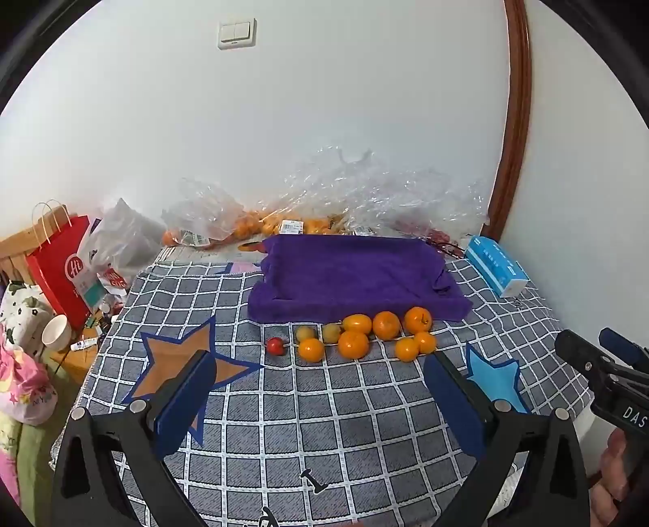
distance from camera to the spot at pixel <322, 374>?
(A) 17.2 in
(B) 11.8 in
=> (B) 11.8 in
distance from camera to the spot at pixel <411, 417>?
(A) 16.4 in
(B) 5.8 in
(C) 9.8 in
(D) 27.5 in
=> (C) 9.8 in
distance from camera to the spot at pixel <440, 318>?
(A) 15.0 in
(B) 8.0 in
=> (A) 15.0 in
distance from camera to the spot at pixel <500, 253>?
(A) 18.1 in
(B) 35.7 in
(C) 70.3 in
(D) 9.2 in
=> (A) 18.1 in
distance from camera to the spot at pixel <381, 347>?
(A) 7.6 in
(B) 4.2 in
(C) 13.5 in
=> (C) 13.5 in
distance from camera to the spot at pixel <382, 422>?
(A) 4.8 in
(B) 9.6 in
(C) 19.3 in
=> (B) 9.6 in
